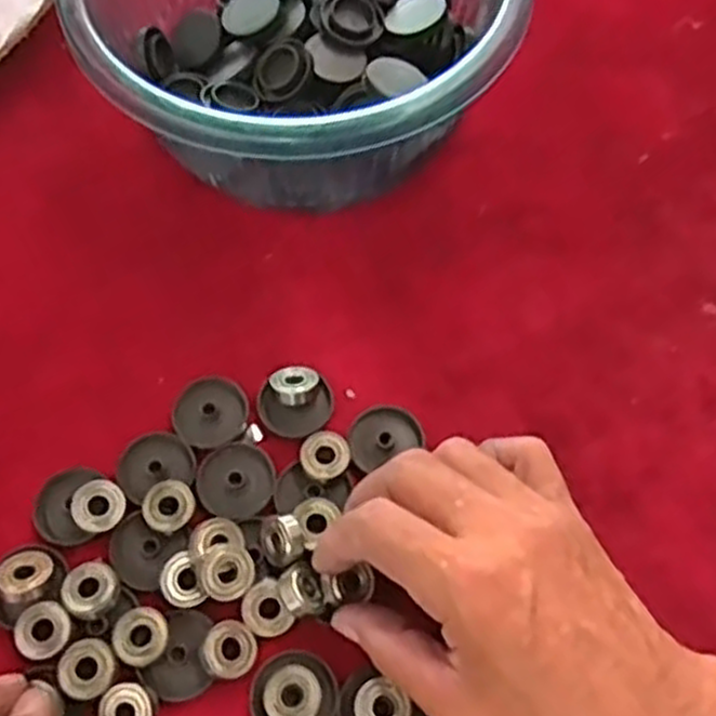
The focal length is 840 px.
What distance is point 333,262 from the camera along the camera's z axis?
16.23 inches

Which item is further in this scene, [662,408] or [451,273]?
[451,273]

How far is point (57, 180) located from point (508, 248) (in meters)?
0.235

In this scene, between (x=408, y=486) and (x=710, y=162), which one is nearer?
(x=408, y=486)

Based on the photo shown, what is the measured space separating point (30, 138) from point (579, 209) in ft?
0.945

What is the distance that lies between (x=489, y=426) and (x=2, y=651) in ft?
0.721

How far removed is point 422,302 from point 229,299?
0.093 meters

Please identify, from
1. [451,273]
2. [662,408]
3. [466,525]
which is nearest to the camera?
[466,525]

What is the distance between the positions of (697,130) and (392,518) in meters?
0.288

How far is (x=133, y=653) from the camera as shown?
32.4 cm

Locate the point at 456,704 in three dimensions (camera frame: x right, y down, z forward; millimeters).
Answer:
(33, 116, 282)

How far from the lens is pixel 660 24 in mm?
482

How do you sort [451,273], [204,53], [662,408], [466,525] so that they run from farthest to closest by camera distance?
[204,53], [451,273], [662,408], [466,525]

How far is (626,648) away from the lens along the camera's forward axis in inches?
10.72

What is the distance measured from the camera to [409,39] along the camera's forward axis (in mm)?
440

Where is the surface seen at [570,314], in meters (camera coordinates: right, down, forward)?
(0.102, -0.021, 0.399)

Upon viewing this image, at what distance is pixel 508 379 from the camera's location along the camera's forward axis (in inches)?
15.06

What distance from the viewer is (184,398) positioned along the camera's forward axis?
1.235ft

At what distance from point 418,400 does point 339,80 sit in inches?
6.88

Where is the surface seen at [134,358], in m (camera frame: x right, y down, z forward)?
(-0.105, 0.000, 0.397)

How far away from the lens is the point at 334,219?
42.0 centimetres

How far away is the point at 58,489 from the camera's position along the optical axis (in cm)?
35.6
